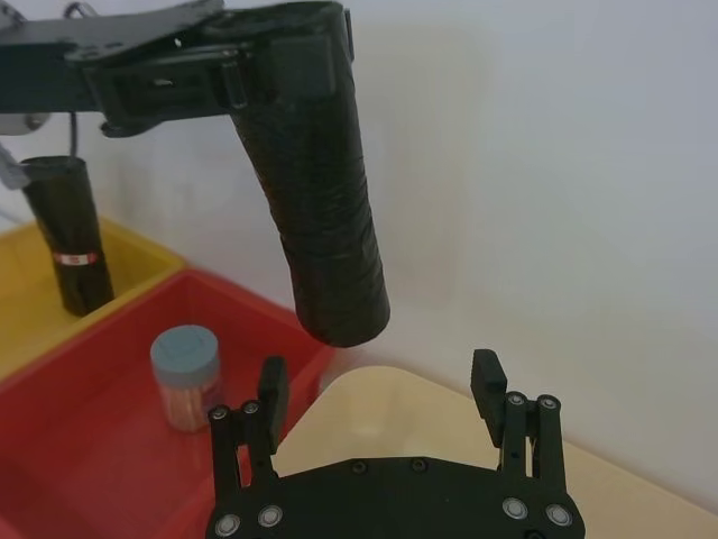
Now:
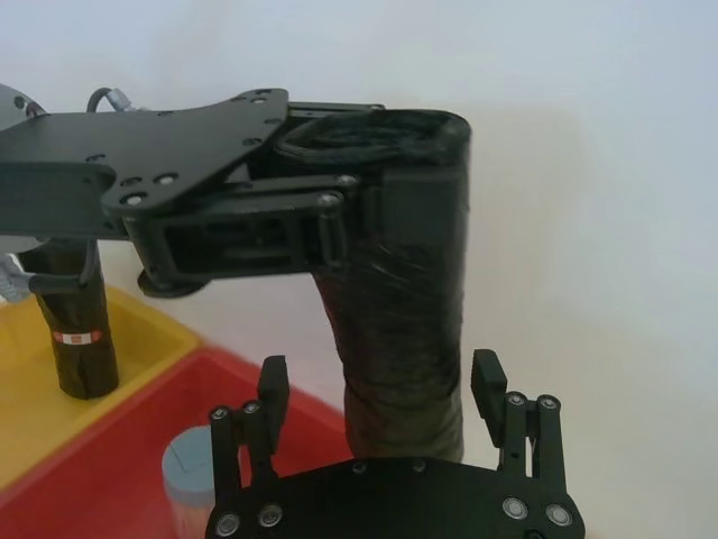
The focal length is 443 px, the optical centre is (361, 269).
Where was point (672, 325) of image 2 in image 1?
[568, 212]
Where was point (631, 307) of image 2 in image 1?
[536, 199]
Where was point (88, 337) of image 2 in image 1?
[85, 258]
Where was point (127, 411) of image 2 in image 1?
[121, 316]
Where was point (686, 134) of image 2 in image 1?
[565, 39]
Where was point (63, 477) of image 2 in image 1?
[69, 366]
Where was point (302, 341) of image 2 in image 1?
[274, 257]
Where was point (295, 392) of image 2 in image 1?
[270, 304]
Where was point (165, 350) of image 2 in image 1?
[155, 274]
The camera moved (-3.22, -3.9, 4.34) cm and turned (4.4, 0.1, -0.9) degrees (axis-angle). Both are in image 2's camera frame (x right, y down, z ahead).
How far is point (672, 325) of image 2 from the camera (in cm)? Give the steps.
Match in image 1: (568, 212)
Lens distortion: small
With the camera's turn undone = (568, 212) rotated by (-4.4, -0.1, 0.9) degrees = (566, 250)
Disparity in x = 566 - 672 = -106 px
Pixels from centre = 566 - 361 = 205 px
Depth = (focal length · move right - pixels from centre · move ahead) / disparity = (443 · (-3.22) - 205 · 4.34) / (-106) = (-1426.46 - 889.7) / (-106) = -2316.16 / (-106) = 21.9 cm
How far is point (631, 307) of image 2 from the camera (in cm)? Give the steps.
Match in image 1: (536, 199)
Lens distortion: small
With the camera's turn undone = (536, 199) rotated by (-4.4, -0.1, 0.9) degrees = (534, 236)
Disparity in x = 534 - 631 = -97 px
Pixels from centre = 534 - 361 = 173 px
Depth = (focal length · move right - pixels from centre · move ahead) / disparity = (443 · (-3.22) - 173 · 4.34) / (-97) = (-1426.46 - 750.82) / (-97) = -2177.28 / (-97) = 22.4 cm
